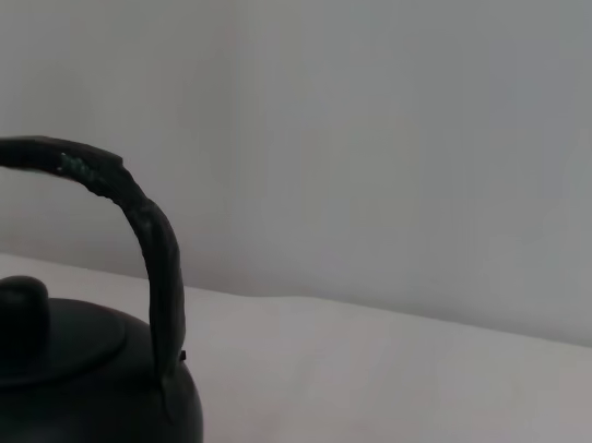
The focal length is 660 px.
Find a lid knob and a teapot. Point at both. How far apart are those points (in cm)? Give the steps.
Lid knob: pixel (25, 318), depth ≈ 23.0 cm
Teapot: pixel (91, 374), depth ≈ 22.7 cm
Gap in the image plane ≈ 3.0 cm
Depth gap = 23.0 - 22.7 = 0.3 cm
Straight-line distance = √(gap in the image plane² + depth gap²) = √(3.0² + 0.3²) = 3.0 cm
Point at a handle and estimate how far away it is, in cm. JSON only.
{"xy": [93, 167], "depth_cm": 22.4}
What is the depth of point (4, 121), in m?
0.592
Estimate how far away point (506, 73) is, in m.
0.481
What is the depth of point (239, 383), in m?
0.399
